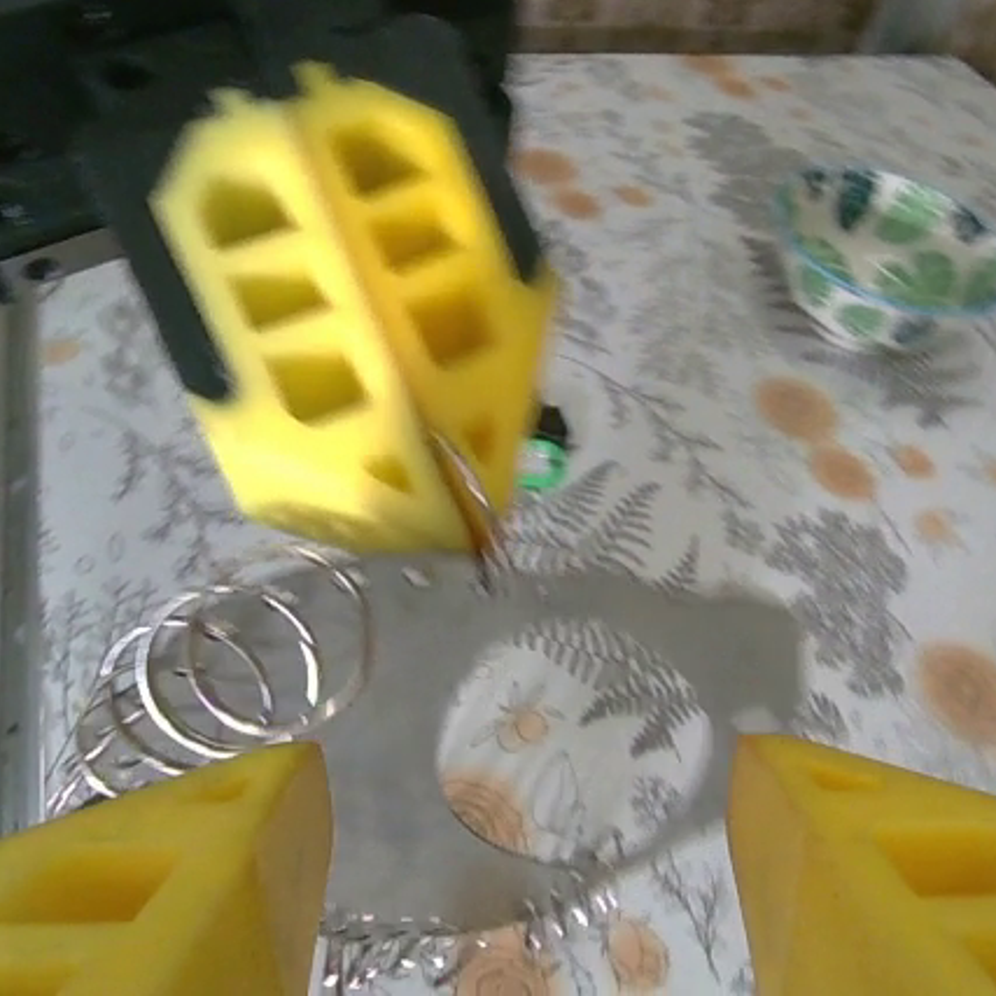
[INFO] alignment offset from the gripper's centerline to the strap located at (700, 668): right 6 cm, down 14 cm
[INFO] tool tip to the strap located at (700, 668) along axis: 19 cm
